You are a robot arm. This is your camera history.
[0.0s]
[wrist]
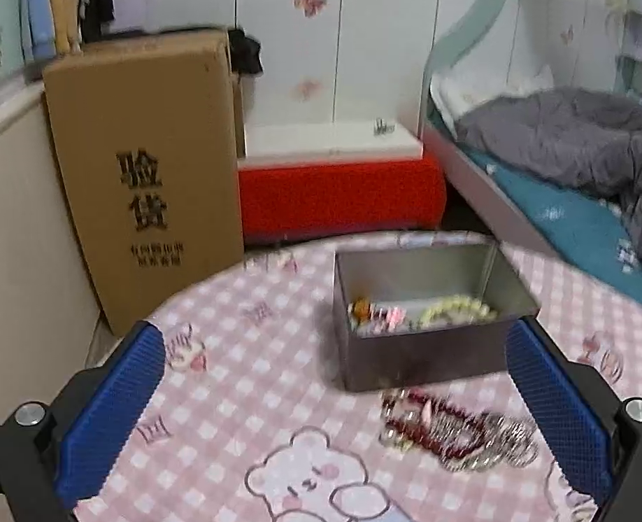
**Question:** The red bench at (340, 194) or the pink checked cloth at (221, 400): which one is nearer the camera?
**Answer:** The pink checked cloth.

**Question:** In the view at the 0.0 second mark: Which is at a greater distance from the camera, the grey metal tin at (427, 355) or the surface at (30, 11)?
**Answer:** The surface at (30, 11).

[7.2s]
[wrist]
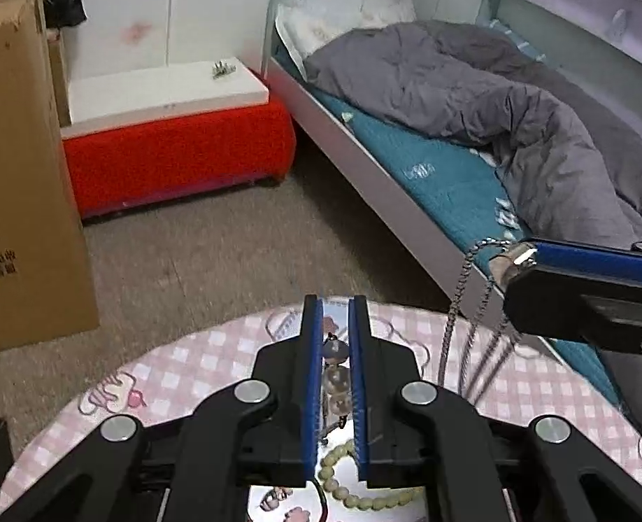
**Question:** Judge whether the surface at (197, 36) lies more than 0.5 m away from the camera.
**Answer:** Yes.

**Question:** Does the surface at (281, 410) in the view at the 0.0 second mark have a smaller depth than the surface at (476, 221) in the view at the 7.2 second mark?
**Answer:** Yes.

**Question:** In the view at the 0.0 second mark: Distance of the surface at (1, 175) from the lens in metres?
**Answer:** 0.669 m.

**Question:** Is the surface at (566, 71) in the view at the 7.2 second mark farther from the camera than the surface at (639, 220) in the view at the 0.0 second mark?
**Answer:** Yes.

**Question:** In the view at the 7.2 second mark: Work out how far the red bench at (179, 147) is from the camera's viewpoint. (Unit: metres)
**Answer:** 1.224 m.

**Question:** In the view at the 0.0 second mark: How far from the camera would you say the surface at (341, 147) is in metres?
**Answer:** 1.464 m.

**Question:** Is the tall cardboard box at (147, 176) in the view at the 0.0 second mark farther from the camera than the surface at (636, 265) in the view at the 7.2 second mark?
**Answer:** Yes.

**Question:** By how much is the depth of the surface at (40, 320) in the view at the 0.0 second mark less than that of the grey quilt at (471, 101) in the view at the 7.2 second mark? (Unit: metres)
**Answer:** 0.267 m.

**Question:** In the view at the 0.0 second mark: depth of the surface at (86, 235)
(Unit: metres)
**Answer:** 1.021 m.

